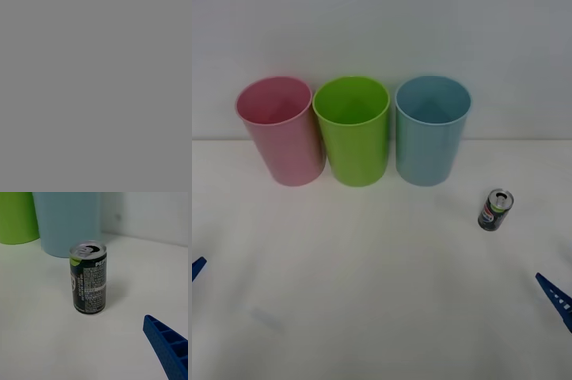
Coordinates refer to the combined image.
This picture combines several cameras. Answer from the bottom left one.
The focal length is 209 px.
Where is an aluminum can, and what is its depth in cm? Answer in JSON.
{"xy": [88, 277], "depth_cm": 28.1}
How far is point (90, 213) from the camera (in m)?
0.435
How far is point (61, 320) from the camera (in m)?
0.315
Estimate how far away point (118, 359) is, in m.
0.253
